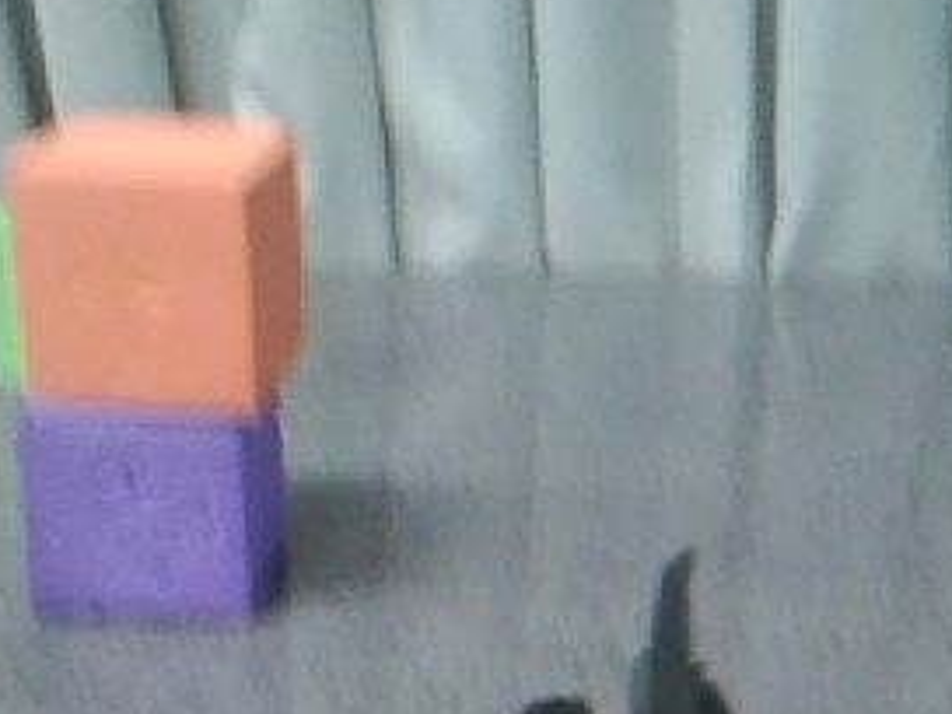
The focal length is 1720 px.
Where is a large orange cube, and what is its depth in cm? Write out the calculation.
Position in the image: (159, 225)
Endpoints: (15, 267), (302, 267)
Size in the image = 302 − 15 = 287 px
Actual size ≈ 7.5 cm
Depth = focal length × actual size ÷ size in the image = 1720 × 7.5 ÷ 287 = 44.9 cm
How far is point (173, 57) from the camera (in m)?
0.786
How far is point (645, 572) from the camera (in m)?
0.506
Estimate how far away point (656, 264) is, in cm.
80.7
